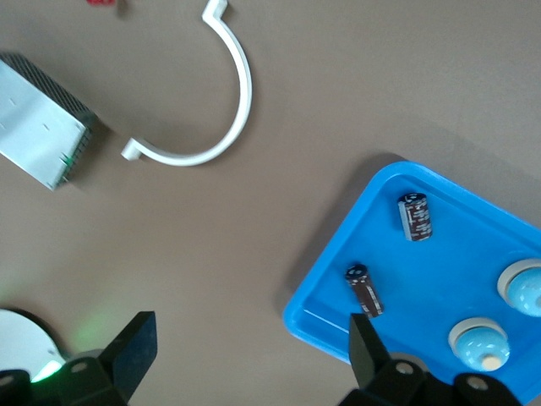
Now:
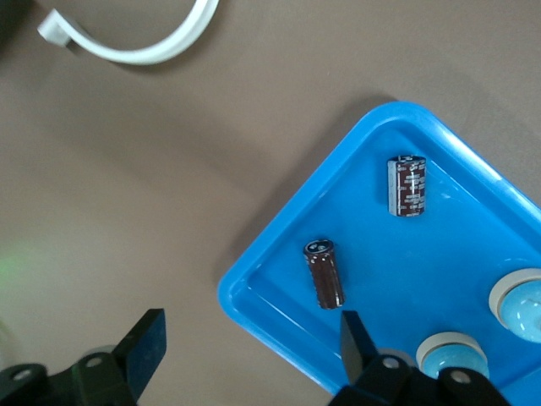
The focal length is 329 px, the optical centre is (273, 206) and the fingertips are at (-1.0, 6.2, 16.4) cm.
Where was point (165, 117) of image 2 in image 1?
[221, 195]
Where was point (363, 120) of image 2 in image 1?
[373, 180]
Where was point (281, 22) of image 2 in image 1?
[298, 115]
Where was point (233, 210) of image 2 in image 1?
[283, 254]
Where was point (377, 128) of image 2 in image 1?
[385, 182]
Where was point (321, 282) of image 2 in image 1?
[363, 298]
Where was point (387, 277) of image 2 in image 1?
[413, 284]
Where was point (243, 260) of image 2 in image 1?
[300, 291]
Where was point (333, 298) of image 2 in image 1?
[374, 308]
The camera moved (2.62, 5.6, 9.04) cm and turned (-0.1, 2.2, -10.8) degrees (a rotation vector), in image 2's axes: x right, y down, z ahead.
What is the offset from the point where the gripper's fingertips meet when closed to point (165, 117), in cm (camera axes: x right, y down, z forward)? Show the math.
Match in image 1: (221, 195)
Lens distortion: small
With the camera's turn undone = (221, 195) rotated by (0.1, -2.2, 10.8) degrees = (211, 184)
Shift in y = 184 − 117 = 67 px
Pixels from centre = 184 − 206 = -22 px
Depth = (focal length × move down − pixels from centre × move ahead) / shift = (329 × 5.6 − (-22) × 9.04) / 67 = (1842.4 − (-198.88)) / 67 = 2041.28 / 67 = 30.5 cm
Right of the camera = (x − centre x) × depth / focal length = (165 − 273) × 30.5 / 329 = -10.0 cm
Down from the camera = (y − centre y) × depth / focal length = (117 − 206) × 30.5 / 329 = -8.3 cm
Offset = (right, down, depth) − fingertips = (-10.0, -8.3, 30.5) − (-1.0, 6.2, 16.4) = (-9.0, -14.5, 14.1) cm
Would the fingertips close on that exact spot? no
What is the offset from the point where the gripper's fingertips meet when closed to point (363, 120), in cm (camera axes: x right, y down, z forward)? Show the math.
Match in image 1: (373, 180)
Lens distortion: small
With the camera's turn undone = (373, 180) rotated by (0.1, -2.2, 10.8) degrees = (363, 198)
Shift in y = 198 − 120 = 78 px
Pixels from centre = 198 − 206 = -8 px
Depth = (focal length × move down − pixels from centre × move ahead) / shift = (329 × 5.6 − (-8) × 9.04) / 78 = (1842.4 − (-72.32)) / 78 = 1914.72 / 78 = 24.5 cm
Right of the camera = (x − centre x) × depth / focal length = (363 − 273) × 24.5 / 329 = 6.7 cm
Down from the camera = (y − centre y) × depth / focal length = (120 − 206) × 24.5 / 329 = -6.4 cm
Offset = (right, down, depth) − fingertips = (6.7, -6.4, 24.5) − (-1.0, 6.2, 16.4) = (7.7, -12.6, 8.1) cm
Would the fingertips close on that exact spot? no
